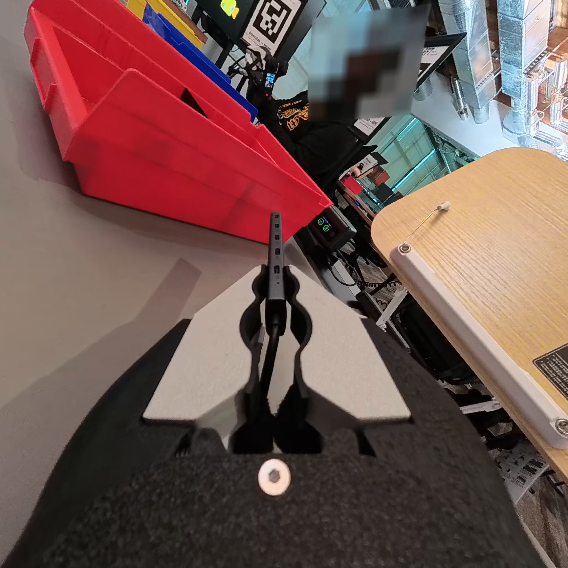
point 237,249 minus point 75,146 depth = 0.152 m
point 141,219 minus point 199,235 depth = -0.049 m
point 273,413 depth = 0.193 m
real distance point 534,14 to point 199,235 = 4.367 m
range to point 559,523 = 2.536 m
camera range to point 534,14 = 2.756 m
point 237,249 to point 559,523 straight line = 4.258 m
